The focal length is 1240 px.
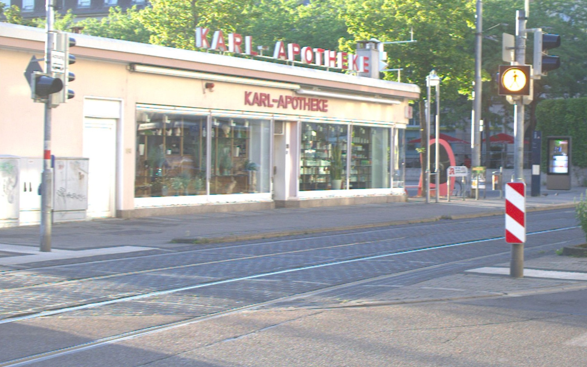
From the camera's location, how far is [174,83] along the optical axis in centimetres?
3003

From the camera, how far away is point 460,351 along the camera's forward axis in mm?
9368

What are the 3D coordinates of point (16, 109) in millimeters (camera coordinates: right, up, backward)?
(-5573, 1488, -25136)

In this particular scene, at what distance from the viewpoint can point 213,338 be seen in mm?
9762

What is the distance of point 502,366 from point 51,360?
3180 millimetres

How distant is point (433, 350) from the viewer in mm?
9406

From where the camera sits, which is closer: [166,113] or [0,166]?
[0,166]

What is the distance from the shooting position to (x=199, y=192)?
1230 inches

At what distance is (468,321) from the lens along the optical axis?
11.1m

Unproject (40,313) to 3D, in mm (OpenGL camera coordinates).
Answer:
(-2250, -1152, -11108)

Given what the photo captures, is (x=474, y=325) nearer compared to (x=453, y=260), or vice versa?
(x=474, y=325)

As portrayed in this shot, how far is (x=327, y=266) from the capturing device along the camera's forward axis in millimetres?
16141

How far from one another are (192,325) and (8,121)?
15.5m

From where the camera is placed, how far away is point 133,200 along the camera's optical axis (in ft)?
94.1

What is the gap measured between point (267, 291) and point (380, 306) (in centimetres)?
180

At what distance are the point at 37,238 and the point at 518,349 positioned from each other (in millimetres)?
12310

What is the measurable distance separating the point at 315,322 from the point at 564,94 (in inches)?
2728

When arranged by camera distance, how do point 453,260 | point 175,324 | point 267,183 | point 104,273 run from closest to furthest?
1. point 175,324
2. point 104,273
3. point 453,260
4. point 267,183

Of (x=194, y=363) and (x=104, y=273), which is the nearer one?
(x=194, y=363)

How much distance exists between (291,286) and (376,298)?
1.52 metres

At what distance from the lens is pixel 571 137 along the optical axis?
63850 mm

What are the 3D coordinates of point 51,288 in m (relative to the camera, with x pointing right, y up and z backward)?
(-2.51, -1.08, -12.95)

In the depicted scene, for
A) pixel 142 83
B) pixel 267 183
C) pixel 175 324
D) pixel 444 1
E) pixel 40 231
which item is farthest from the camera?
pixel 444 1
